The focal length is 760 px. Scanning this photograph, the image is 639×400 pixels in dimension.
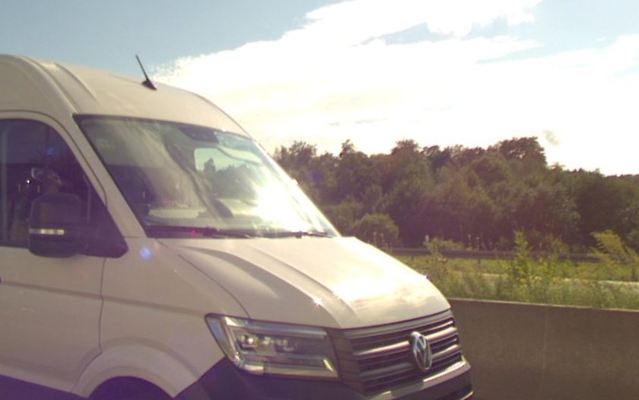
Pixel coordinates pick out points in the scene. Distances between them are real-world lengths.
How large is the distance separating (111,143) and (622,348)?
158 inches

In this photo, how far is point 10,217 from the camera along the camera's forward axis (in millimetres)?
4221

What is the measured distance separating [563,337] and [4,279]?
4.19 meters

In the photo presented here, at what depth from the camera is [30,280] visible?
151 inches

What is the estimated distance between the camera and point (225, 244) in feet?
16.6

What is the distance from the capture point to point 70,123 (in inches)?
211

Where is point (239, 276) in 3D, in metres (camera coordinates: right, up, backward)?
(-0.49, -0.44, -4.52)

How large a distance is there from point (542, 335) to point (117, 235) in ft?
11.5

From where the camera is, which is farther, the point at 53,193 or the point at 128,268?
the point at 53,193

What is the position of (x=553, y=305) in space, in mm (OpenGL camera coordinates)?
(1775, -800, -6202)

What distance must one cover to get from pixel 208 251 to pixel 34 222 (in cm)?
112

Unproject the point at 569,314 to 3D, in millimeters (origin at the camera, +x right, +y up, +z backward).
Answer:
(1854, -846, -6079)

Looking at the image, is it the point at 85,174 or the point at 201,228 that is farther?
the point at 85,174

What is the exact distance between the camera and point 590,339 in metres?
5.98

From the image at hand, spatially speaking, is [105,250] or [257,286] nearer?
[105,250]

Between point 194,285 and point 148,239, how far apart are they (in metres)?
0.55

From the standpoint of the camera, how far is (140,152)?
5.91 m

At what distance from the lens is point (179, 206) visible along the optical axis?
18.2 ft

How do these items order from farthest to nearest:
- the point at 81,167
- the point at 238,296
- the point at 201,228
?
1. the point at 81,167
2. the point at 201,228
3. the point at 238,296

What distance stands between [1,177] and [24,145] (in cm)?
27

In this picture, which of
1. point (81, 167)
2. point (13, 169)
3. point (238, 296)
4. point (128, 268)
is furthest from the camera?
point (81, 167)

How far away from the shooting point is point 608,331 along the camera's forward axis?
5.91 meters

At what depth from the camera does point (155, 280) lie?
13.2 ft
